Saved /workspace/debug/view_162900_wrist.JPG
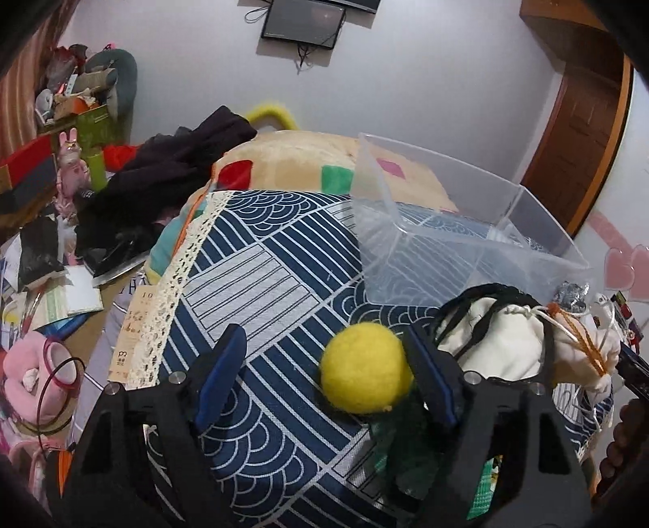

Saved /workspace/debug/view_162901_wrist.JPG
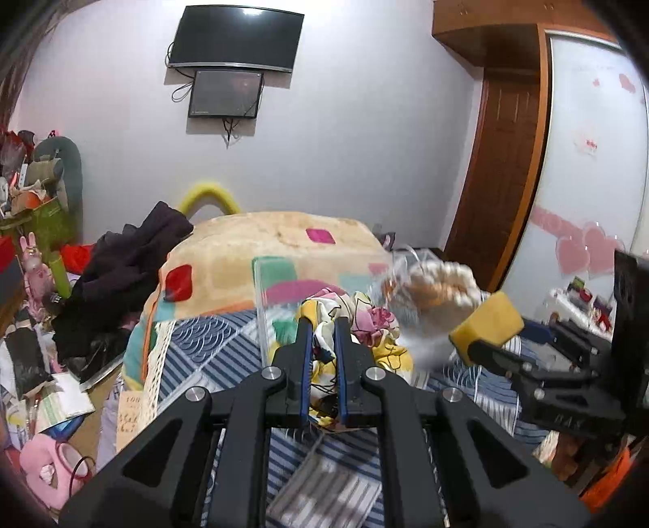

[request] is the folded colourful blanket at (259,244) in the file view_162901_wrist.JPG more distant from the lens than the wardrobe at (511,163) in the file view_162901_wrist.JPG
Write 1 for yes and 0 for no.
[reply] 0
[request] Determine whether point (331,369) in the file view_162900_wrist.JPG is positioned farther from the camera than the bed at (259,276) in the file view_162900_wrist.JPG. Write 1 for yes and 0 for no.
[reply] 0
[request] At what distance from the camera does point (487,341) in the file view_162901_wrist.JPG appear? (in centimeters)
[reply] I'd estimate 14.0 centimetres.
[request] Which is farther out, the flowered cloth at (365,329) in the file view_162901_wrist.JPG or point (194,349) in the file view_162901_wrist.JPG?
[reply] Point (194,349) in the file view_162901_wrist.JPG is farther.
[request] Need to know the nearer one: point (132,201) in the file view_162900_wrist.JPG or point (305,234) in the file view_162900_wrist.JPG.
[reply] Point (305,234) in the file view_162900_wrist.JPG, by the look of it.
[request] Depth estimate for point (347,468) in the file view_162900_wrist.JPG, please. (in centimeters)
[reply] It's 9.5 centimetres away.
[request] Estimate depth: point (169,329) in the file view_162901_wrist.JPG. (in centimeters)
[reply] Close to 27.3 centimetres.
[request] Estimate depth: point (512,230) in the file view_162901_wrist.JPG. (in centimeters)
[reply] Roughly 108.4 centimetres.
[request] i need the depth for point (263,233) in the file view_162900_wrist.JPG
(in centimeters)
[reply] Roughly 20.2 centimetres.
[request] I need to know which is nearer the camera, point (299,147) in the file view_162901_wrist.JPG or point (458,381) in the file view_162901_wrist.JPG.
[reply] Should be point (458,381) in the file view_162901_wrist.JPG.
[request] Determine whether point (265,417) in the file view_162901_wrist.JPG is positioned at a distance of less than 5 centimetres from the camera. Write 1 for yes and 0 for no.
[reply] 0
